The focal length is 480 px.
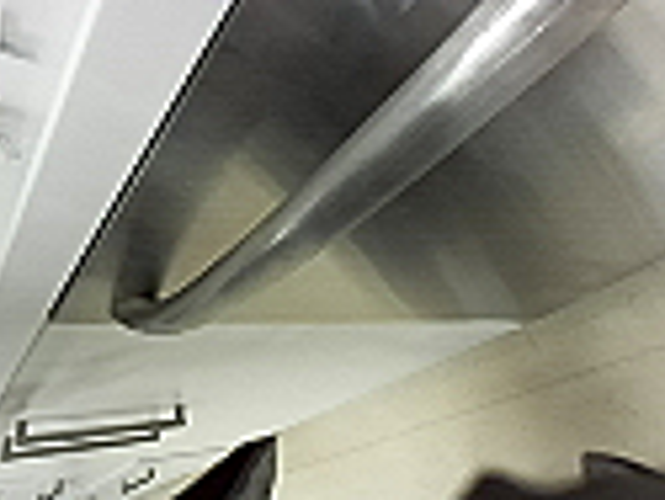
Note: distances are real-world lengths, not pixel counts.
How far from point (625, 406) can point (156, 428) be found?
2.515 ft

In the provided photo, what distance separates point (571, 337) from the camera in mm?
846

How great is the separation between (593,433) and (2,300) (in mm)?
867

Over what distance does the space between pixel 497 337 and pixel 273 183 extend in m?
0.82

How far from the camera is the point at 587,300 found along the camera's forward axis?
83.5cm

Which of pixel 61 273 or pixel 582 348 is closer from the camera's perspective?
pixel 61 273

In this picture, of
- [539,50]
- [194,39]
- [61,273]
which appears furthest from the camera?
[61,273]

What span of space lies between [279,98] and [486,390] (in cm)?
90.1

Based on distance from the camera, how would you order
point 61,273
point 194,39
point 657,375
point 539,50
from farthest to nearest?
point 657,375 > point 61,273 > point 194,39 > point 539,50

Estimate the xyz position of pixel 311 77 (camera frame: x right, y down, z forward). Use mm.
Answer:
(-8, -70, 194)

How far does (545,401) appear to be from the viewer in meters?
0.87

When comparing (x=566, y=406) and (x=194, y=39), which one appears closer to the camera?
(x=194, y=39)

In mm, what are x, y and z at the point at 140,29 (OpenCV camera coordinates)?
(-62, -72, 160)

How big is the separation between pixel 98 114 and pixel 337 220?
10.0 centimetres

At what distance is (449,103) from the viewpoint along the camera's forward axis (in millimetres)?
144

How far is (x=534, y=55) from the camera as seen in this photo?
0.14 m

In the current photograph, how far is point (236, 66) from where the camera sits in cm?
18.2

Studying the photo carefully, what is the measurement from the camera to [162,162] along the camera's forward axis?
22.0 cm

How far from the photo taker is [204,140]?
21.4cm

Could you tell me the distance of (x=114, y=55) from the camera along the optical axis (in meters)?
0.17

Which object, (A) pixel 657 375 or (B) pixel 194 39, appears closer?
(B) pixel 194 39

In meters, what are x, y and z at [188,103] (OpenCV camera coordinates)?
(-0.057, -0.058, 0.193)

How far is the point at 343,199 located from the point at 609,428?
0.82 metres
